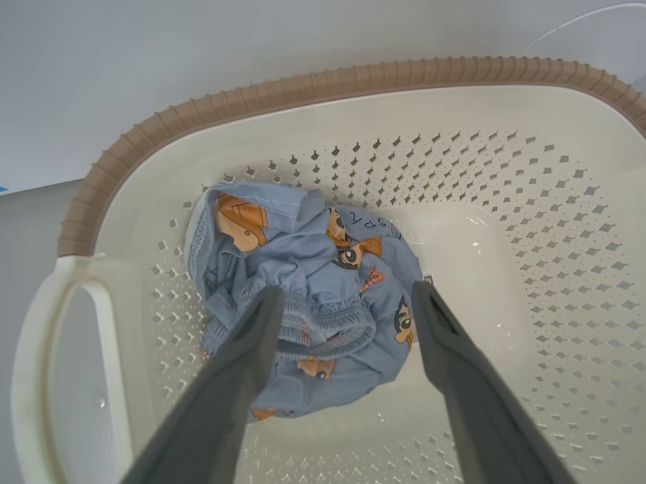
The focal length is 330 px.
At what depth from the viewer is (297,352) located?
214 mm

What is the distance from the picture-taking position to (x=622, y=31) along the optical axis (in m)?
0.169

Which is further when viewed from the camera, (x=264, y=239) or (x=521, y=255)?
(x=521, y=255)

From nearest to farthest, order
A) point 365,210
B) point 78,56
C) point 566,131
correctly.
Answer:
point 78,56 < point 566,131 < point 365,210

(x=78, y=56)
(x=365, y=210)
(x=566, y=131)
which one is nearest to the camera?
(x=78, y=56)

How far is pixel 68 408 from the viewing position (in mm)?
267

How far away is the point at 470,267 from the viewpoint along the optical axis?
0.880 ft

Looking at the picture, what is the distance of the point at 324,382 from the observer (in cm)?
22.9

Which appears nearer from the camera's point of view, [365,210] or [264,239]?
[264,239]

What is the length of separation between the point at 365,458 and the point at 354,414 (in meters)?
0.030

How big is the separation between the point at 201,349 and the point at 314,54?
0.174m

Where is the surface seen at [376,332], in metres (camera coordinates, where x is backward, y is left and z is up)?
(-0.233, -0.038, -0.064)

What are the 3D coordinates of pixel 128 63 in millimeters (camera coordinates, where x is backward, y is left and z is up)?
(-142, 81, 75)

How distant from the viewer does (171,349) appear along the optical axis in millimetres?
179

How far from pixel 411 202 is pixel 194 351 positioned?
184 mm

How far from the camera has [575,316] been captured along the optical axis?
0.698 feet

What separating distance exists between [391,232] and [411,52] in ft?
0.412

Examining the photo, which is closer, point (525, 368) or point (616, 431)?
point (616, 431)

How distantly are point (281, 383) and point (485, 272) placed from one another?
18.1 cm

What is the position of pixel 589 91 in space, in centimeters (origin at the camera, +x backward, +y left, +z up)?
(-14.2, -12.7, 7.2)

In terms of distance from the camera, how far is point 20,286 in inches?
10.72

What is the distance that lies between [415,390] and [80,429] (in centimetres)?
25.6

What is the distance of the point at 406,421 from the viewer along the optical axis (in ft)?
0.812
